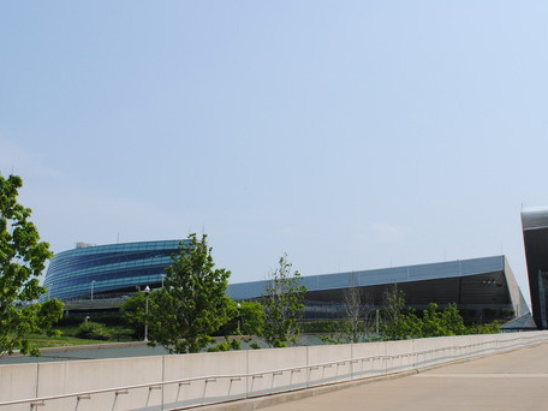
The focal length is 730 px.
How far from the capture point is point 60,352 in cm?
4614

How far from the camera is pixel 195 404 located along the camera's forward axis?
13517 millimetres

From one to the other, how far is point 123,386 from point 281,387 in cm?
553

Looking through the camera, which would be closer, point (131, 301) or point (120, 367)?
point (120, 367)

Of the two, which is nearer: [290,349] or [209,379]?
[209,379]

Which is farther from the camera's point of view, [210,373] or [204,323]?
[204,323]

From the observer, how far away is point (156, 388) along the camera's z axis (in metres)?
12.5

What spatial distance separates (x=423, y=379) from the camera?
72.0ft

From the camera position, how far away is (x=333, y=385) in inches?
720

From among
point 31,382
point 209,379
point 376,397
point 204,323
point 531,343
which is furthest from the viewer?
point 531,343

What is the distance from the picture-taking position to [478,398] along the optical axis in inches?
640

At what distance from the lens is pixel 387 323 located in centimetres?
5178

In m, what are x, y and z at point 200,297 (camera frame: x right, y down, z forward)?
(-2.56, 3.19, 25.17)

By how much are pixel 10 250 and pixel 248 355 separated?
23.2 ft

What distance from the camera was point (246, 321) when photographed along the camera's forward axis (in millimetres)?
40097

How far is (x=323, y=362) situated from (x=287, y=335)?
14.5 m

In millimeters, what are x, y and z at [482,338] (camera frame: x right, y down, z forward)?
(10249, 6557, 36091)

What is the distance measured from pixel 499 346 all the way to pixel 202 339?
21.5m

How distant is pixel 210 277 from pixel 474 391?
1061 cm

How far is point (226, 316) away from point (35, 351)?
8555mm

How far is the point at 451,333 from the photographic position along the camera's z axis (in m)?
54.0

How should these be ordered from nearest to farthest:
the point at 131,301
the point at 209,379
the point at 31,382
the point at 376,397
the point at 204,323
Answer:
the point at 31,382 → the point at 209,379 → the point at 376,397 → the point at 204,323 → the point at 131,301

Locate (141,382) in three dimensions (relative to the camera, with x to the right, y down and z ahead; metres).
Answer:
(-2.25, 3.00, 12.20)
